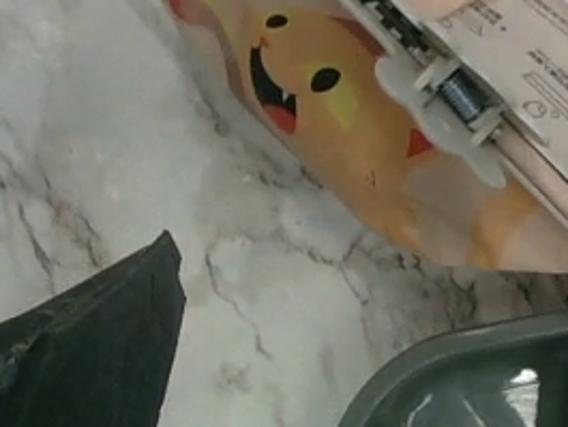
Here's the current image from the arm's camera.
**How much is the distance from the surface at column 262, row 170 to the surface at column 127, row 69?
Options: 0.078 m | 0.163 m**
0.078 m

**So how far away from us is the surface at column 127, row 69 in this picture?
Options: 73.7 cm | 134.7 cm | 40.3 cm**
40.3 cm

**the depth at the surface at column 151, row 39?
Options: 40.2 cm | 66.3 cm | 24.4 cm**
40.2 cm

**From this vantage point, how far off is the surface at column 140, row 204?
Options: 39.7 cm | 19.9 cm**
39.7 cm

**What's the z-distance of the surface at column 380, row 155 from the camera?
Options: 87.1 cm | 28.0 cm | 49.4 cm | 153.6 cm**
28.0 cm

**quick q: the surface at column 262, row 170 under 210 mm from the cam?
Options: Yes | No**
No

